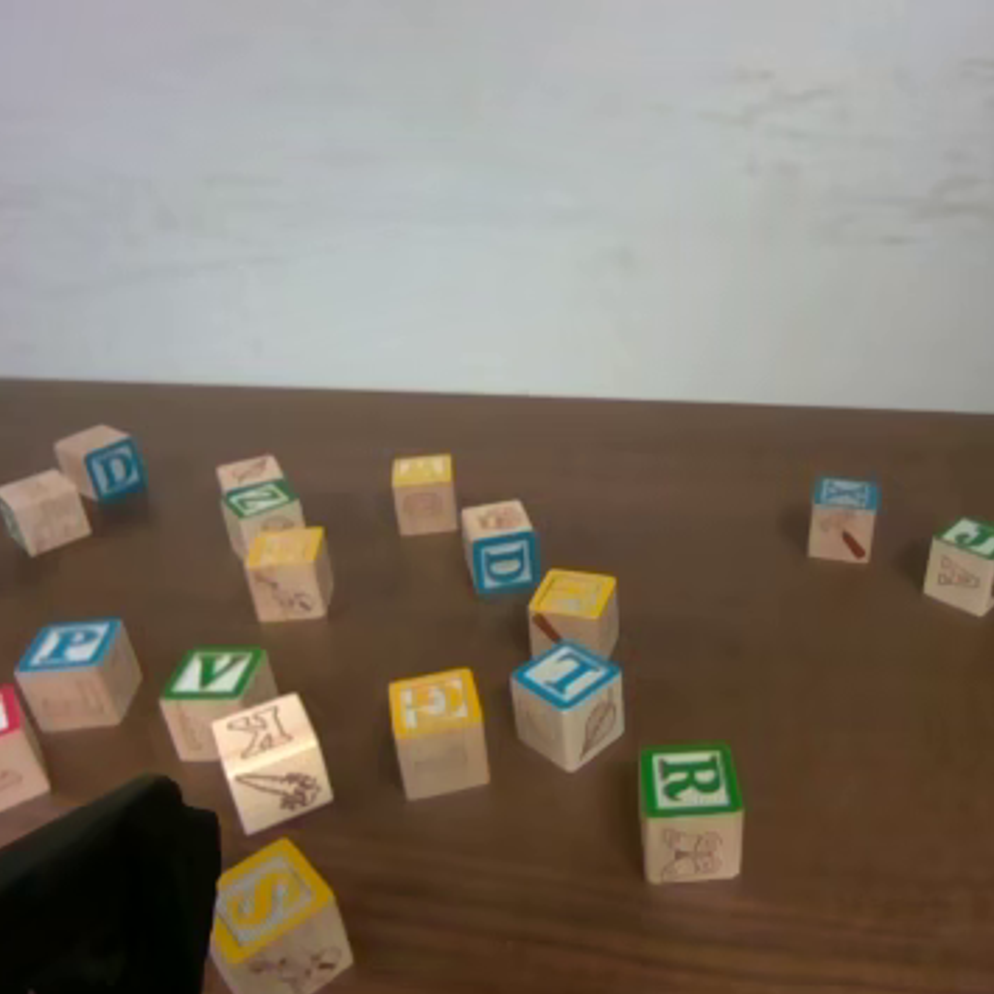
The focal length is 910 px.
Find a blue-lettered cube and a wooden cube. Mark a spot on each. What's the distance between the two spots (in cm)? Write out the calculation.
Blue-lettered cube: pixel (77, 667), depth ≈ 34.5 cm
Wooden cube: pixel (687, 771), depth ≈ 29.5 cm
Difference in the image plane ≈ 23.2 cm
Depth difference = 34.5 - 29.5 = 5.0 cm
Total distance = √(difference in the image plane² + depth difference²) = √(23.2² + 5.0²) = 23.7 cm
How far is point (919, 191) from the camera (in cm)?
55.5
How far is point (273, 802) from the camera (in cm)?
30.8
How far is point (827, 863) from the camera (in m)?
0.297
